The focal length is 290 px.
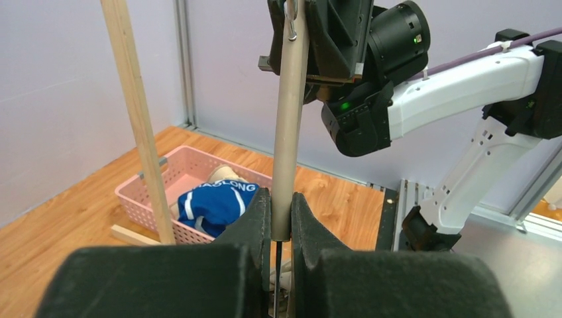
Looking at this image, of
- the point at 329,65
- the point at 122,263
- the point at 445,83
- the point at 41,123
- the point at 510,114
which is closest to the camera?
the point at 122,263

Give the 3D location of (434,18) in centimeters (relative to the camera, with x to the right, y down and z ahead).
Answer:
(31.6, -30.6, 60.3)

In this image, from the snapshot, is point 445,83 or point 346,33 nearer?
point 346,33

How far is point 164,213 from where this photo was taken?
1.550ft

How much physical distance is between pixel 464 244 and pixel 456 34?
465mm

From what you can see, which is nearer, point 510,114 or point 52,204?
point 510,114

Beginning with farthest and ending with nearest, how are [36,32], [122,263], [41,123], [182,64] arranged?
1. [182,64]
2. [41,123]
3. [36,32]
4. [122,263]

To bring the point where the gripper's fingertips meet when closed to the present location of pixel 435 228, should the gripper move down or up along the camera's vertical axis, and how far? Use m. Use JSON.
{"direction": "down", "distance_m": 0.091}

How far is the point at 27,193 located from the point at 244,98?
1.889 feet

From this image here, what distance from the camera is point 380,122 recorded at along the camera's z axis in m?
0.312

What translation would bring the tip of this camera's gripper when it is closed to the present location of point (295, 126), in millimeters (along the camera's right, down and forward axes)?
(5, -35, -18)

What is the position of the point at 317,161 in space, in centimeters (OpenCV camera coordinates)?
(10.0, -0.2, 92.2)

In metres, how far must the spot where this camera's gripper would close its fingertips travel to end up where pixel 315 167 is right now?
0.786

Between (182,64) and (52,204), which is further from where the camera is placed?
(182,64)

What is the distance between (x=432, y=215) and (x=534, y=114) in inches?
8.00

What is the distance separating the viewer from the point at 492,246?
2.136 feet

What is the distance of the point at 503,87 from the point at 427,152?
477 mm

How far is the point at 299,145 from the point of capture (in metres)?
0.916

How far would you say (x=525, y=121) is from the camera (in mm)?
345

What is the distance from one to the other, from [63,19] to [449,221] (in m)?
0.796

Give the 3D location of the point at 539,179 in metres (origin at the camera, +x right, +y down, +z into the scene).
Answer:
(0.607, 0.041, 0.678)

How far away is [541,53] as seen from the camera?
1.006ft

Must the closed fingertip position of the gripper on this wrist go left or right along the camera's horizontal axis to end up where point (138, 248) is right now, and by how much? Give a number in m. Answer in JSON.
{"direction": "left", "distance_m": 0.018}

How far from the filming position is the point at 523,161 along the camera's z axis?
681 mm

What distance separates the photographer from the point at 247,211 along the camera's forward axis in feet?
0.364

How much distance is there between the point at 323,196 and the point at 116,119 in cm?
57.1

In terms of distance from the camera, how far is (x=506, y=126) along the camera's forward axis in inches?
14.46
